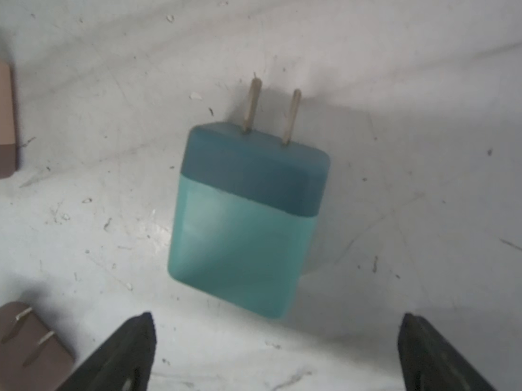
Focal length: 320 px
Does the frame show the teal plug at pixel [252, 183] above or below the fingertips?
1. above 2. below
1

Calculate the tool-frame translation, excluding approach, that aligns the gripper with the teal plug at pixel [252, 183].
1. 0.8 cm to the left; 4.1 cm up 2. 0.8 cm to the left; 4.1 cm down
1

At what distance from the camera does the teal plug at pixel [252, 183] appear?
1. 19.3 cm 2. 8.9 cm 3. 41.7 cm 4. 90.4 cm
2

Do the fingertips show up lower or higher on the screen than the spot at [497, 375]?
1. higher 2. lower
1

